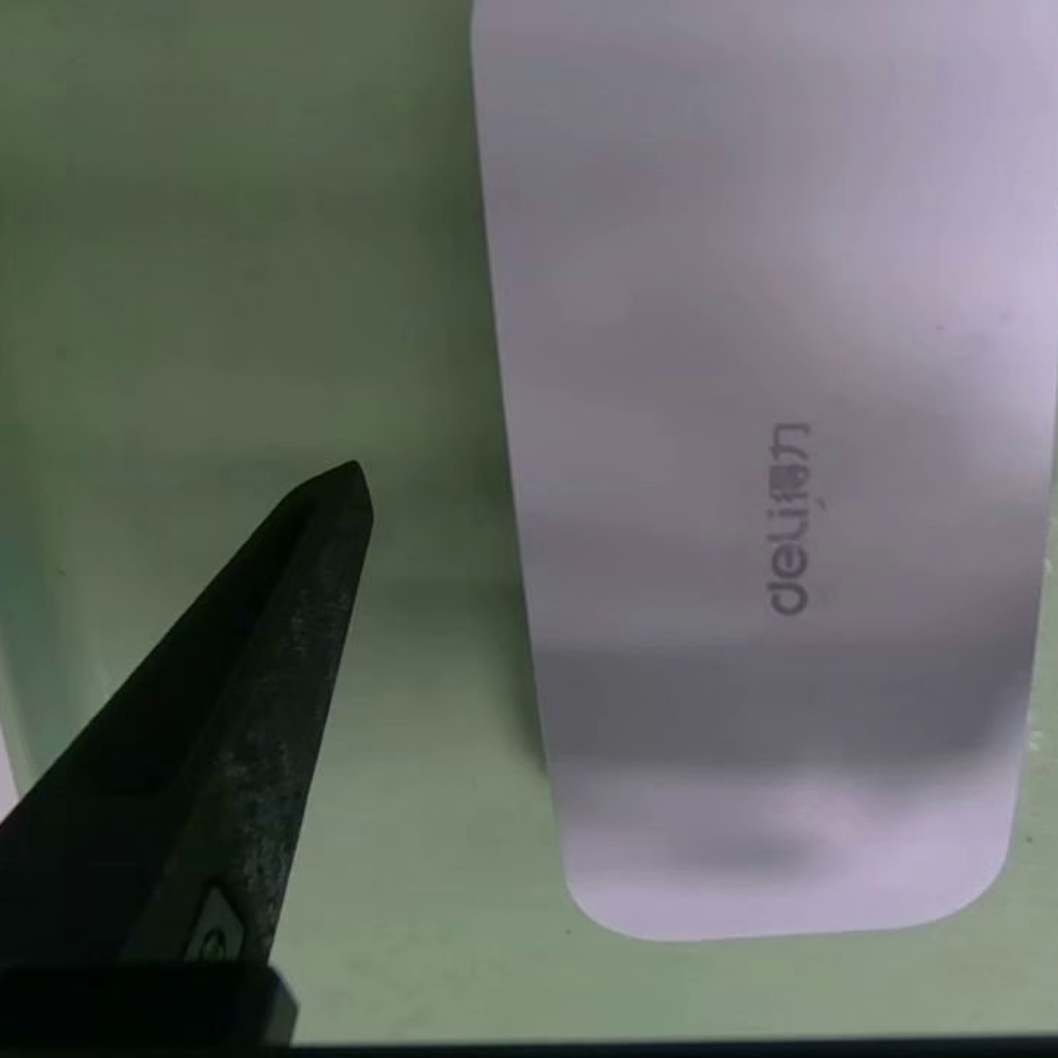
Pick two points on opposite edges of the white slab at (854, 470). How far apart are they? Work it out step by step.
Physical size ≈ 5.9 cm
Edge pixels: (512, 470), (1051, 470)
Size in the image = 1051 - 512 = 539 px
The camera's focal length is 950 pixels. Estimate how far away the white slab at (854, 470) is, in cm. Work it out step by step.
Depth = focal length · physical size / size in the image = 950 · 5.9 / 539 = 10.4 cm
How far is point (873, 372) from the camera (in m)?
0.100
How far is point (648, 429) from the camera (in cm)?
10.2
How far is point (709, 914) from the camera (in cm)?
13.1
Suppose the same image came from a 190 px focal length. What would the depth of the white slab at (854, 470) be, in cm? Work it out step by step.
Depth = focal length · physical size / size in the image = 190 · 5.9 / 539 = 2.1 cm
